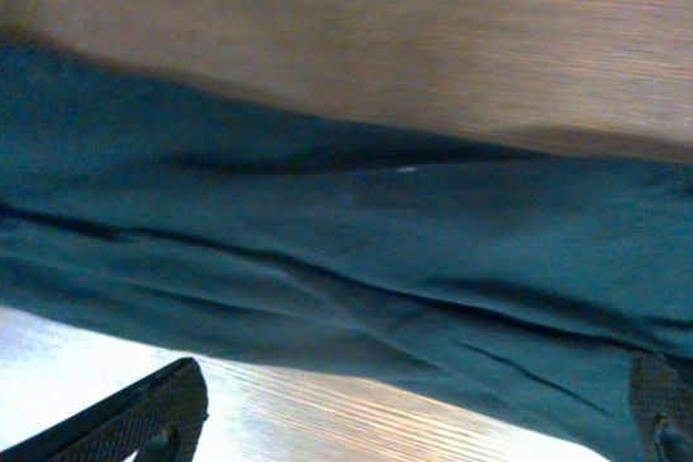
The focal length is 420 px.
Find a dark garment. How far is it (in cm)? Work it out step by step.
Position in the image: (462, 270)
Endpoints: (384, 380), (425, 135)
Apparent span = √((425 − 384)² + (380 − 135)²) = 248 px
Real span ≈ 10.8 cm
Distance from the camera = focal length × real span / apparent span = 420 × 10.8 / 248 = 18.3 cm
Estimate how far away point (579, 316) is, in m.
0.162
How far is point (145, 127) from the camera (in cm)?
20.3
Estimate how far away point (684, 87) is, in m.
0.148
